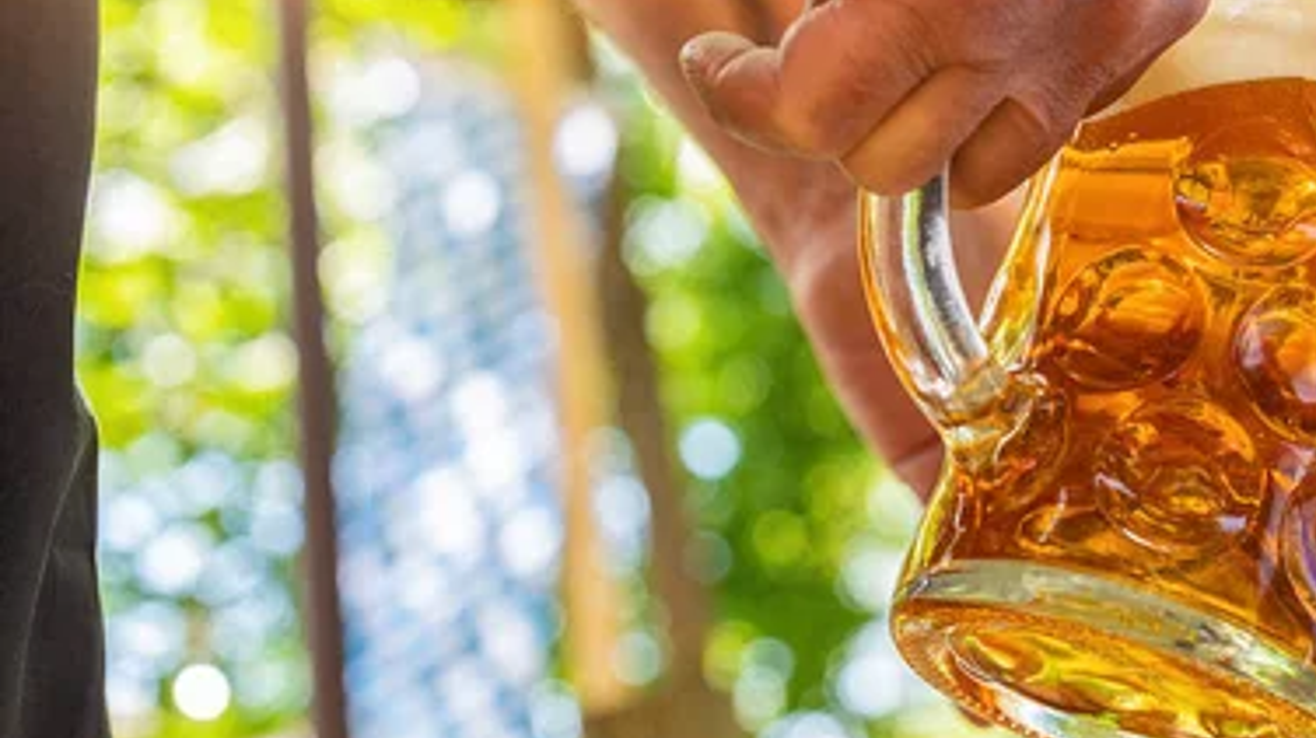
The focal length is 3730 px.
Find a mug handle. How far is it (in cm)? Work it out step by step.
Location: (929, 309)
Edges: (890, 197), (967, 431)
Size in pixels = √((967 - 890)² + (431 - 197)²) = 246 px
True size ≈ 5.0 cm
Distance from the camera = focal length · true size / size in pixels = 3730 · 5.0 / 246 = 75.8 cm
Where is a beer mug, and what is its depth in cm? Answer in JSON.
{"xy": [1212, 337], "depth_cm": 77.4}
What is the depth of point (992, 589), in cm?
74.9
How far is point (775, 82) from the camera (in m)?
0.734
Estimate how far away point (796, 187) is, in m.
0.989
